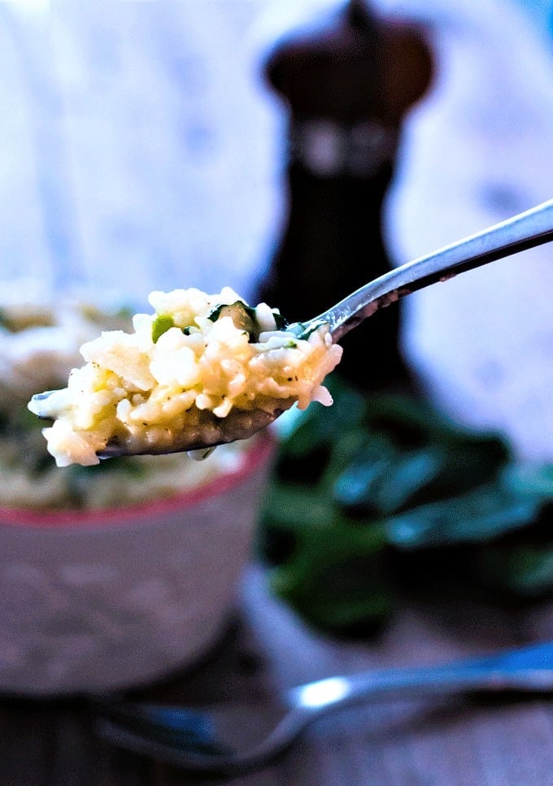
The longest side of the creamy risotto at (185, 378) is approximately 6.3 centimeters.
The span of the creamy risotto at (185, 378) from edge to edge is 3.3 centimeters.
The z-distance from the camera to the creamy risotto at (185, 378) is 31.5 centimeters.
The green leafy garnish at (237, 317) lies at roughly 32.9 centimeters from the camera.
